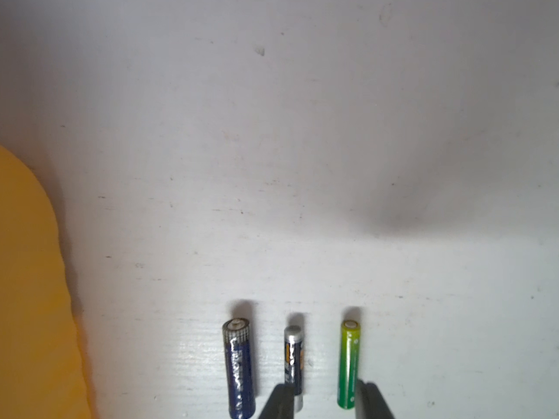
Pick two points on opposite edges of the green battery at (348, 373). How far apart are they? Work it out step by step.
True size ≈ 4.4 cm
Edges: (347, 409), (351, 320)
Size in the image = √((351 - 347)² + (409 - 320)²) = 89 px
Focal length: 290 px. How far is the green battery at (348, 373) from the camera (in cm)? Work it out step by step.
Depth = focal length · true size / size in the image = 290 · 4.4 / 89 = 14.3 cm
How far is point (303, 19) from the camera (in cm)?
12.3
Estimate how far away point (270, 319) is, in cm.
14.9
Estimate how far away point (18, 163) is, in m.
0.125
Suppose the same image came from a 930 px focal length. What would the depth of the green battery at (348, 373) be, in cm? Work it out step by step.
Depth = focal length · true size / size in the image = 930 · 4.4 / 89 = 46.0 cm
